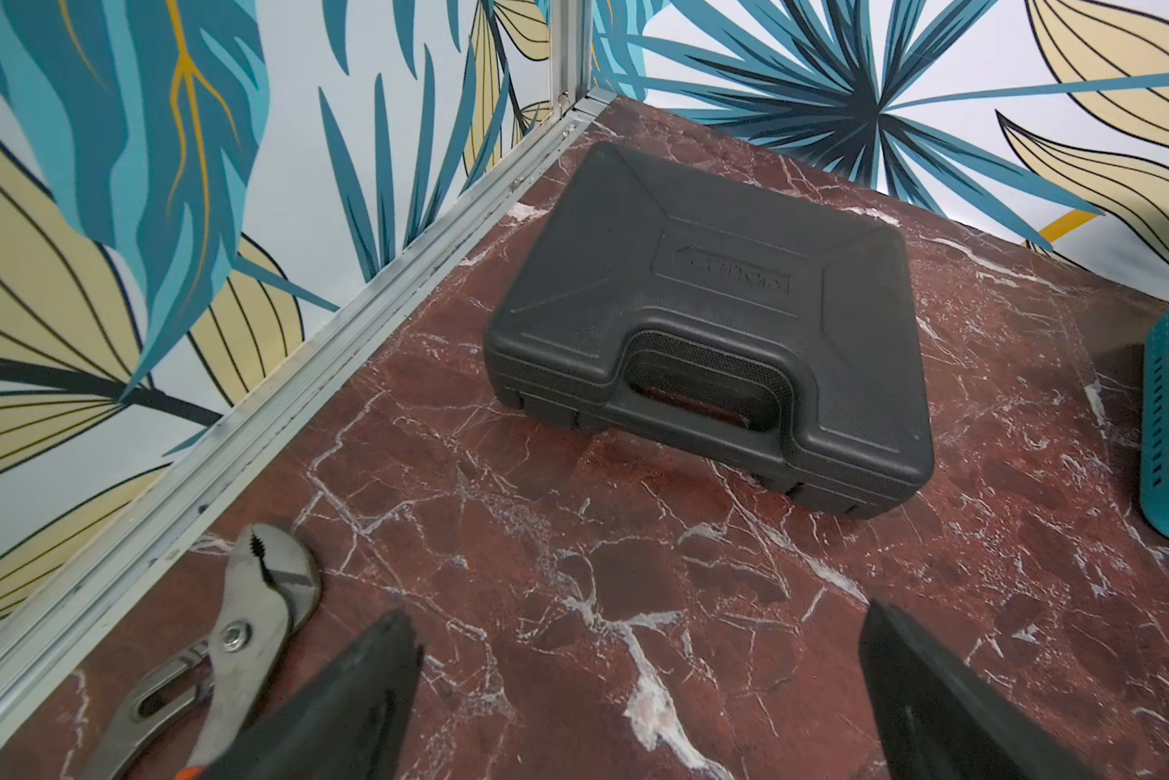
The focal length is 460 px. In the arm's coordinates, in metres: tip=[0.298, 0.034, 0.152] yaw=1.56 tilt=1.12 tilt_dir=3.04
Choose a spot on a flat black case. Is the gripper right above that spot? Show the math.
Flat black case: at (710, 309)
Spot straight below the gripper: (581, 686)
Offset right in the picture ≈ 0.052 m
Offset up in the picture ≈ 0.157 m
Picture right, in the arm's axes = (cos(yaw), sin(yaw)) = (cos(1.56), sin(1.56)) = (0.011, 1.000)
Picture up, in the arm's axes = (-sin(yaw), cos(yaw)) = (-1.000, 0.011)
Move = offset right × picture right + offset up × picture up = 0.052 × (0.011, 1.000) + 0.157 × (-1.000, 0.011) = (-0.156, 0.054) m
Target = tip + move = (0.298, 0.034) + (-0.156, 0.054) = (0.142, 0.088) m
Length of the move = √((-0.156)² + 0.054²) = 0.165 m
Lined up (within 0.02 m)? 0.165 ≥ 0.02, so no
